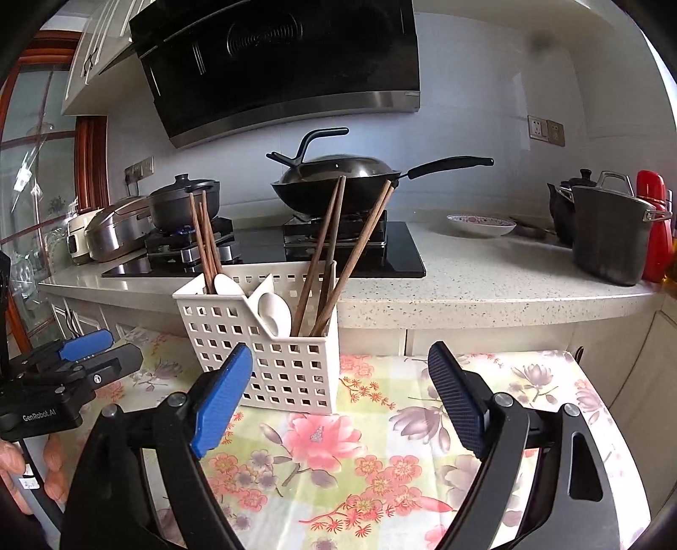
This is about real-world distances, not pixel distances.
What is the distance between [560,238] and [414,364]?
0.594 meters

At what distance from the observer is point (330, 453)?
0.206 m

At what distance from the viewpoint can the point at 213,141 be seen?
2.707ft

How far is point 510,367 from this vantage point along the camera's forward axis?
0.918 feet

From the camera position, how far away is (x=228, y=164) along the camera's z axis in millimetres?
854

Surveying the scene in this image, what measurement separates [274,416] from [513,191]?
3.068ft

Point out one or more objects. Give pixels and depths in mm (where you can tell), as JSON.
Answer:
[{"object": "plate", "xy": [480, 222]}, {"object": "stone counter", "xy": [487, 279], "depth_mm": 327}, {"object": "grey pot", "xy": [609, 237]}]

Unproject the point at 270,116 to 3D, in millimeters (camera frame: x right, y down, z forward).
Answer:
(-219, -513, 683)

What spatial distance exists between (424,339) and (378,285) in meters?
0.093

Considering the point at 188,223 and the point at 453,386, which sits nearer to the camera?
the point at 453,386

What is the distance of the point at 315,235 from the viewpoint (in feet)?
1.685

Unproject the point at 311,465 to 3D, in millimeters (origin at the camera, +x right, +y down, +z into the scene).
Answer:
(-26, 169, 193)

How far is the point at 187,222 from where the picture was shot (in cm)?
59.7

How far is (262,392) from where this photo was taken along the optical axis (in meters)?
0.245

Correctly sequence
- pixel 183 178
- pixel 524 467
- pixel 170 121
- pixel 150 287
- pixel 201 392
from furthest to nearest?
1. pixel 170 121
2. pixel 183 178
3. pixel 150 287
4. pixel 524 467
5. pixel 201 392

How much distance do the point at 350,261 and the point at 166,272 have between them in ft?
1.396

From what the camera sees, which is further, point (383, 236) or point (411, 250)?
point (383, 236)

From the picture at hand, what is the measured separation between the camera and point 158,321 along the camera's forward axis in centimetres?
39.8
